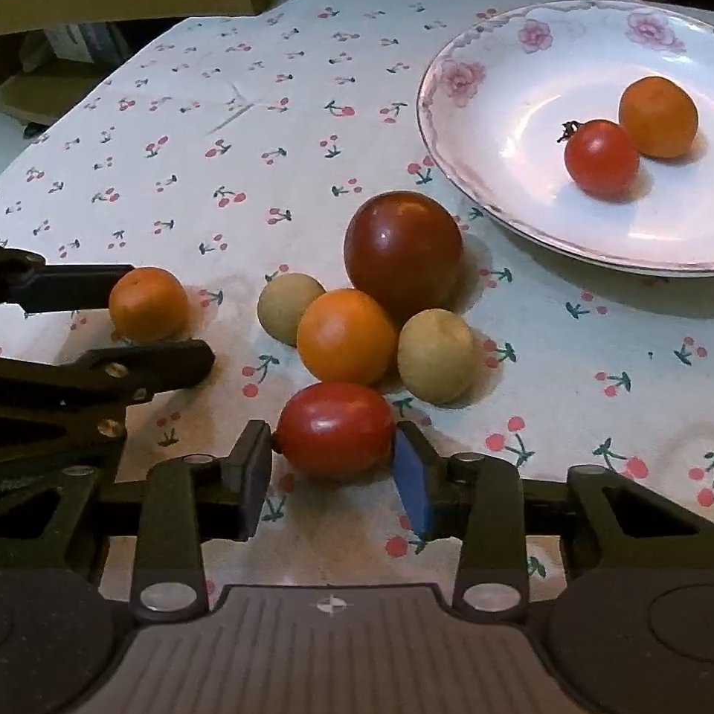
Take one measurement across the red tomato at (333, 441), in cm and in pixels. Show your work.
Real size ≈ 2.7 cm
Edges: (329, 481), (340, 382)
Apparent size = √((340 − 329)² + (481 − 382)²) = 100 px
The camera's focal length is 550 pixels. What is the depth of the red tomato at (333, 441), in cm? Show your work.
Distance = focal length × real size / apparent size = 550 × 2.7 / 100 = 14.8 cm
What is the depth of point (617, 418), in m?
0.15
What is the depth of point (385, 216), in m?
0.18
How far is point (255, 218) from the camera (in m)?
0.24
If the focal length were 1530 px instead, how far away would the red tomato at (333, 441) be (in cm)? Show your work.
Distance = focal length × real size / apparent size = 1530 × 2.7 / 100 = 41.3 cm
